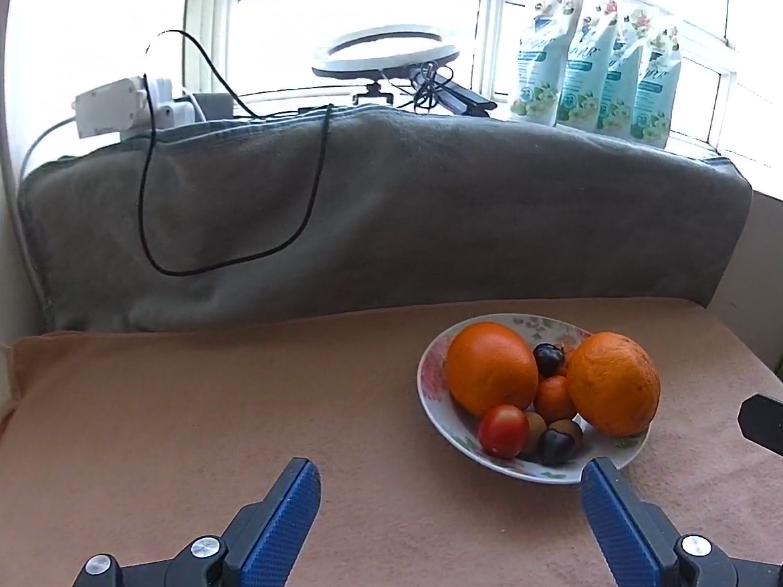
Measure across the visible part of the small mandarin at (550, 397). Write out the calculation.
True span ≈ 3.1 cm
Endpoints: (545, 379), (558, 420)
Span in the image = √((558 - 545)² + (420 - 379)²) = 43 px
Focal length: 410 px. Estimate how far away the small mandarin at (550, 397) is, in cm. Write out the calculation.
Distance = focal length × true span / span in the image = 410 × 3.1 / 43 = 29.6 cm
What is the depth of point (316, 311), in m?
0.36
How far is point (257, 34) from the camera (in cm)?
72.8
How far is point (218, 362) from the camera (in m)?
0.32
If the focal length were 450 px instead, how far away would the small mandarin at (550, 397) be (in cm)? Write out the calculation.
Distance = focal length × true span / span in the image = 450 × 3.1 / 43 = 32.4 cm
